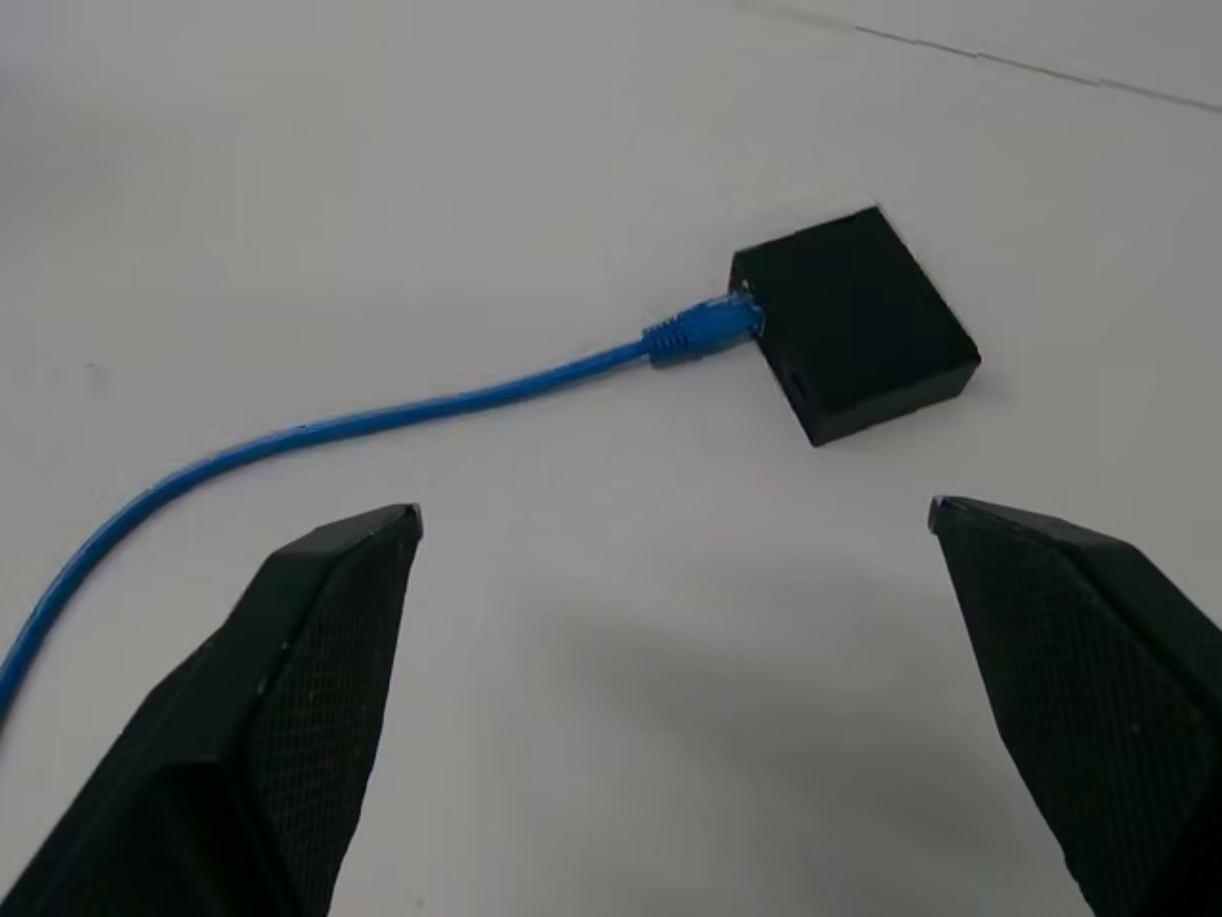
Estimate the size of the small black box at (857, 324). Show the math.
True size ≈ 5.1 cm
Edges: (810, 230), (901, 413)
Size in pixels = sqrt((901 - 810)^2 + (413 - 230)^2) = 204 px
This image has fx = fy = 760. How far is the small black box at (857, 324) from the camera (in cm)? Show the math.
Distance = focal length * true size / size in pixels = 760 * 5.1 / 204 = 19.0 cm
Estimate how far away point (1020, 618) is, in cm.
8.1
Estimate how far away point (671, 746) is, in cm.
14.3
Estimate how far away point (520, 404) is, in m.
0.195
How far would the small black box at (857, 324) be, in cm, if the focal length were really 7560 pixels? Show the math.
Distance = focal length * true size / size in pixels = 7560 * 5.1 / 204 = 189.0 cm
